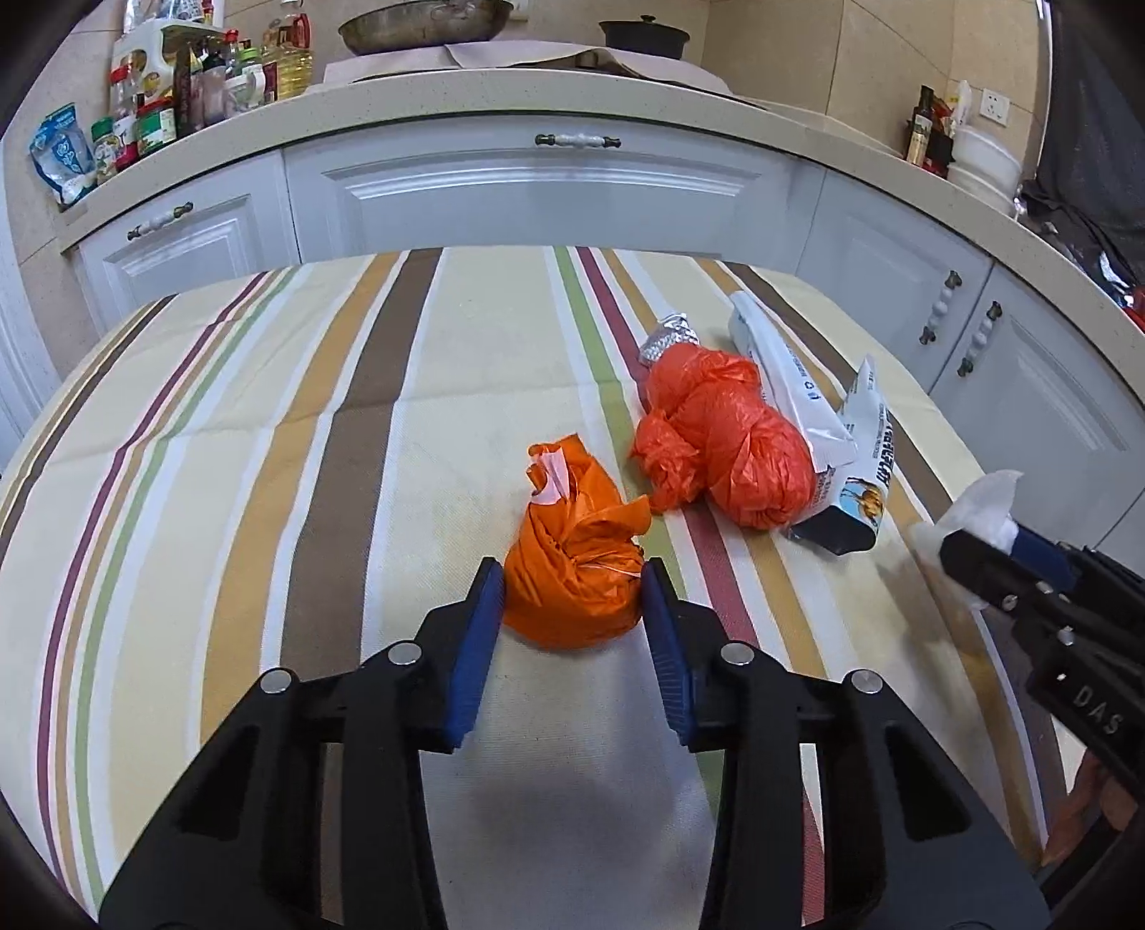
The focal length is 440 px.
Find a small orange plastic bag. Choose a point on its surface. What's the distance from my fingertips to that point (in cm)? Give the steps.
Where the fingertips would meet: pixel (573, 577), depth ≈ 13.1 cm
Small orange plastic bag: pixel (576, 564), depth ≈ 11.7 cm
Forward = object depth − fingertip depth = 11.7 − 13.1 = -1.4 cm
Right of the fingertips ≈ 0.1 cm
Down from the fingertips ≈ -0.7 cm
Distance = √(forward² + right² + down²) = √((-1.4)² + 0.1² + (-0.7)²) = 1.6 cm
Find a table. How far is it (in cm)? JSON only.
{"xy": [215, 401], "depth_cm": 19.0}
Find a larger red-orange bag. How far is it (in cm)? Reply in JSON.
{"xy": [722, 448], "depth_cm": 14.4}
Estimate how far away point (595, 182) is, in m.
0.535
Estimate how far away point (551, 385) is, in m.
0.213
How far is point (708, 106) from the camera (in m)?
0.462
